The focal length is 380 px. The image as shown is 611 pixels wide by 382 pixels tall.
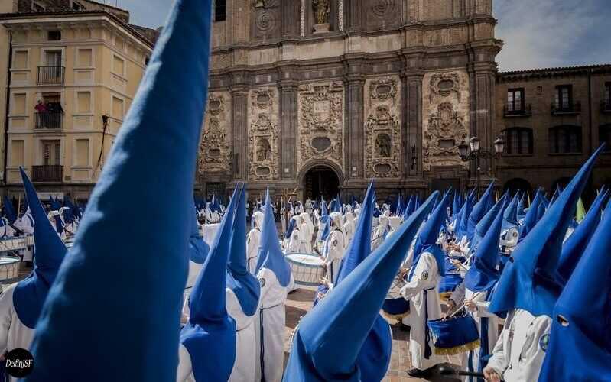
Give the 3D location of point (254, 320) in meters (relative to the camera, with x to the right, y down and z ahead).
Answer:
(-0.52, 1.32, 3.89)

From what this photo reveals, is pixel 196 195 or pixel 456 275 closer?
pixel 456 275

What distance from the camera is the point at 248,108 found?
83.9 feet

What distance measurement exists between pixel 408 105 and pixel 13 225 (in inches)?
771

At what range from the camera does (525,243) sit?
2867 mm

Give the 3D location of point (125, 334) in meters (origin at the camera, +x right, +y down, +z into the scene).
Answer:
(-0.34, 0.27, 0.73)

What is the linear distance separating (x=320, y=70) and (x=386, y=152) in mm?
6778

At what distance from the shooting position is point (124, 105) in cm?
2236

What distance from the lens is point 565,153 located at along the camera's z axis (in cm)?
2417

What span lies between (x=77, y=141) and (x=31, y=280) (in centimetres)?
2062

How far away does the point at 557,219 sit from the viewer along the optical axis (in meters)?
2.73

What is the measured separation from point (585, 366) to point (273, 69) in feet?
81.9

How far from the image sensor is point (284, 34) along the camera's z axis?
2530 cm

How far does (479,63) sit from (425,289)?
66.1ft

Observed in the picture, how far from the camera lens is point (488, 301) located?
399cm

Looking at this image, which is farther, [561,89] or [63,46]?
[561,89]

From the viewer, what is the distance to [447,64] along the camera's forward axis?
73.1ft

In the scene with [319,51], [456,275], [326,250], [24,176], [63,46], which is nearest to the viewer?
[24,176]

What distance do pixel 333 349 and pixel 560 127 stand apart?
28.6m

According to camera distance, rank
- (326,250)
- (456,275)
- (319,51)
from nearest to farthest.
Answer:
(456,275)
(326,250)
(319,51)

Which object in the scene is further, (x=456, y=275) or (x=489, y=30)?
(x=489, y=30)

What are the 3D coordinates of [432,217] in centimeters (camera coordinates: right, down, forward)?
(177, 37, 534)

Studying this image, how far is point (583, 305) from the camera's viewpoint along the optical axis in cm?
205
